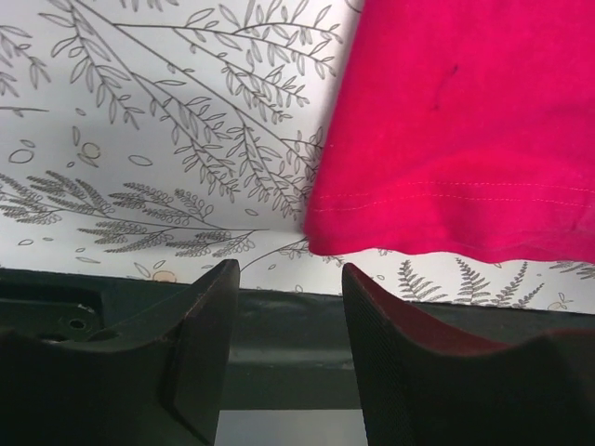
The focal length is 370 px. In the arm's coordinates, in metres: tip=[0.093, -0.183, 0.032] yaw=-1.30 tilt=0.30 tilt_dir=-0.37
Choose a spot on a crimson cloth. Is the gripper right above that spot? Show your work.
Crimson cloth: at (459, 150)
Going straight down, the gripper lands at: (279, 241)
Gap right in the image ~ 0.070 m
Gap up in the image ~ 0.043 m
Image right, in the arm's axes = (cos(yaw), sin(yaw)) = (cos(-1.30), sin(-1.30)) = (0.267, -0.964)
Image up, in the arm's axes = (-sin(yaw), cos(yaw)) = (0.964, 0.267)
Move = gap right * image right + gap up * image up = 0.070 * (0.267, -0.964) + 0.043 * (0.964, 0.267) = (0.060, -0.056) m
New position = tip + move = (0.093, -0.183) + (0.060, -0.056) = (0.153, -0.239) m
Distance to move = sqrt(0.060**2 + (-0.056)**2) = 0.082 m
Lined up (within 0.02 m)? 0.082 >= 0.02, so no
